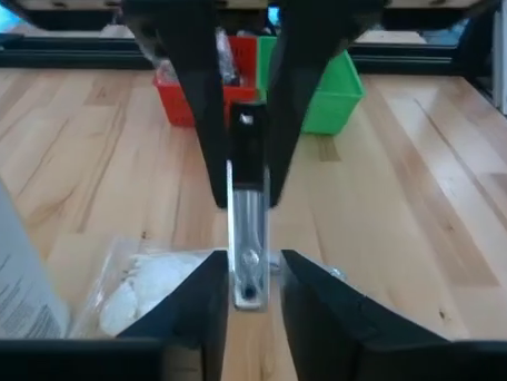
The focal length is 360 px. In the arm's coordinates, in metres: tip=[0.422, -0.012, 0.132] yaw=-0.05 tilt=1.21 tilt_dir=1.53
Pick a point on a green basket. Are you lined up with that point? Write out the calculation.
Green basket: pixel (338, 95)
Spot straight below the gripper: (258, 279)
Offset right in the picture ≈ 0.104 m
Offset up in the picture ≈ 0.284 m
Picture right, in the arm's axes = (cos(yaw), sin(yaw)) = (cos(-0.05), sin(-0.05)) = (0.999, -0.050)
Picture up, in the arm's axes = (-sin(yaw), cos(yaw)) = (0.050, 0.999)
Move = offset right · picture right + offset up · picture up = 0.104 · (0.999, -0.050) + 0.284 · (0.050, 0.999) = (0.118, 0.279) m
New position = tip + move = (0.422, -0.012) + (0.118, 0.279) = (0.540, 0.267) m
Distance to move = √(0.118² + 0.279²) = 0.303 m
Lined up (within 0.02 m)? 0.303 ≥ 0.02, so no
